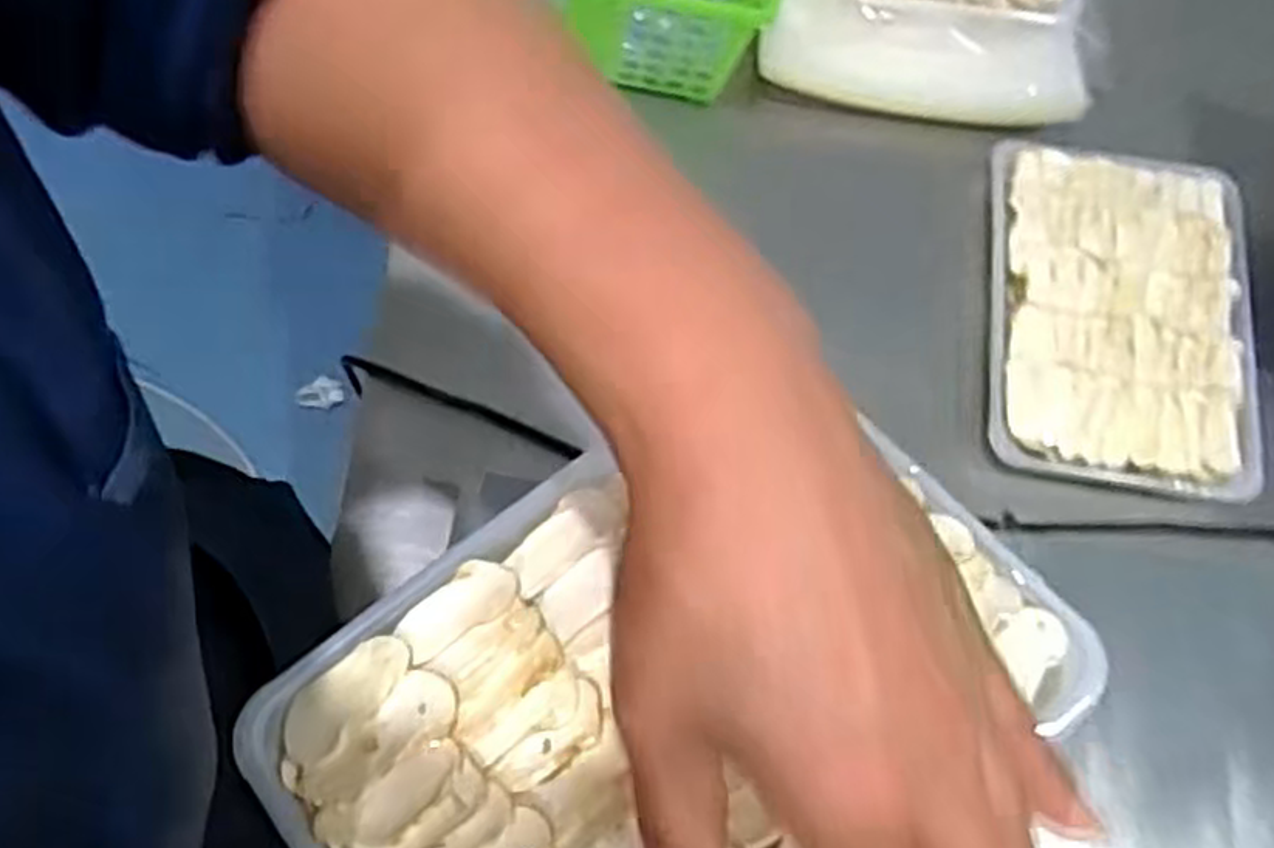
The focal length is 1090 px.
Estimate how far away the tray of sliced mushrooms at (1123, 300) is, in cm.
68.3
